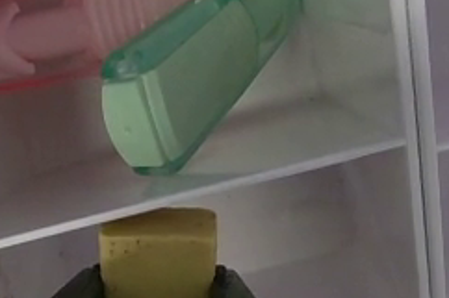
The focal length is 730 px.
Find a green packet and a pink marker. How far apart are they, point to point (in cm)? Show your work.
Green packet: at (188, 71), depth ≈ 14.6 cm
Pink marker: at (28, 32), depth ≈ 16.3 cm
Difference across the image ≈ 3.7 cm
Depth difference = 16.3 - 14.6 = 1.7 cm
Distance = √(difference across the image² + depth difference²) = √(3.7² + 1.7²) = 4.1 cm
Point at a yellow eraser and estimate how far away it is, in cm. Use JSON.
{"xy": [158, 276], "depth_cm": 13.5}
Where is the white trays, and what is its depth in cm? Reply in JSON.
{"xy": [401, 32], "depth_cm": 11.2}
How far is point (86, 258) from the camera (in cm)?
21.9
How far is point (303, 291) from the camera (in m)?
0.196
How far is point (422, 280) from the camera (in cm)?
14.2
